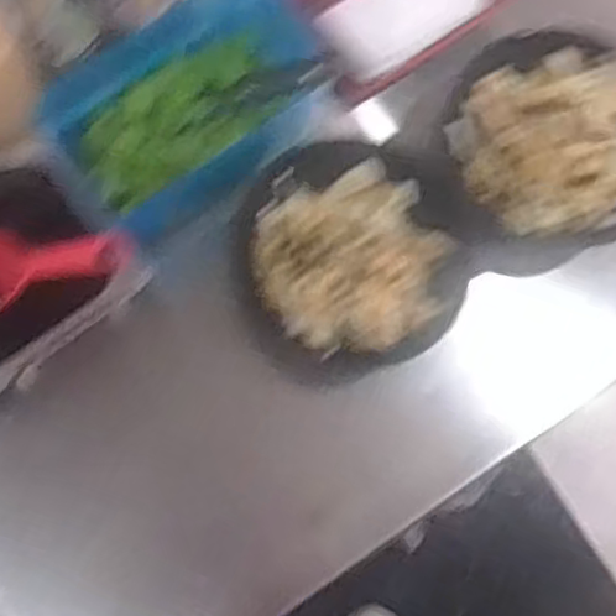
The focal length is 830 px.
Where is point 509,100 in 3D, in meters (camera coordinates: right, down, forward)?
(0.160, -0.167, 0.684)

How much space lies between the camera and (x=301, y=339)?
0.649m

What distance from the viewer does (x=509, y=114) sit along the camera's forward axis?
26.69 inches

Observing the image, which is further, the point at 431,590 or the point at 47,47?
the point at 431,590

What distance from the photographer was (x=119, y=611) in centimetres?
66.0

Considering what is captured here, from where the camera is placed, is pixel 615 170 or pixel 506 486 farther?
pixel 506 486

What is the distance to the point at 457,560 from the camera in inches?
54.91

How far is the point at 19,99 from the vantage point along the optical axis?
63.6 centimetres

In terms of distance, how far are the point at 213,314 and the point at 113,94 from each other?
0.200m

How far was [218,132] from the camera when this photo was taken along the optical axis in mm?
678

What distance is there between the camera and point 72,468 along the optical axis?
0.681m

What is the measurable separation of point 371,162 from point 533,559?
37.66 inches

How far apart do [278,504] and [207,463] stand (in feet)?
0.222

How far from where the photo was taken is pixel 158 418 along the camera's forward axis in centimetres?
69.6

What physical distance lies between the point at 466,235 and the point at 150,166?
261mm

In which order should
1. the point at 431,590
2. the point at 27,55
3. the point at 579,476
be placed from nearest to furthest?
the point at 27,55
the point at 431,590
the point at 579,476

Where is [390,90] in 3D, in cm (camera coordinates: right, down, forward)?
(7.3, -19.6, 75.4)

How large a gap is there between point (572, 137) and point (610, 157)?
3.4cm

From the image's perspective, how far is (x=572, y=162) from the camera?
67.0 centimetres

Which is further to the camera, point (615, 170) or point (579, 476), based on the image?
point (579, 476)

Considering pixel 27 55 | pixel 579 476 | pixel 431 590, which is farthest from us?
pixel 579 476

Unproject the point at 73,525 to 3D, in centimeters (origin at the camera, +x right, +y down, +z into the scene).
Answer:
(-19.3, 17.8, 67.4)

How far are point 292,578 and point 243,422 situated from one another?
12.8cm
